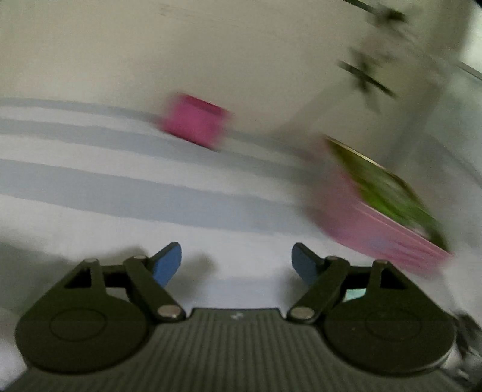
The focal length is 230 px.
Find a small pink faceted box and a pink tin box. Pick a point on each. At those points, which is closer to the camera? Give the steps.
Small pink faceted box: pixel (195, 120), depth ≈ 33.6 cm
Pink tin box: pixel (343, 213), depth ≈ 27.8 cm
Depths: 27.8 < 33.6
Answer: pink tin box
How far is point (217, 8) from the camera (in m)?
0.30
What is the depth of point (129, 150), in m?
0.28
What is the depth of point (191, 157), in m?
0.32
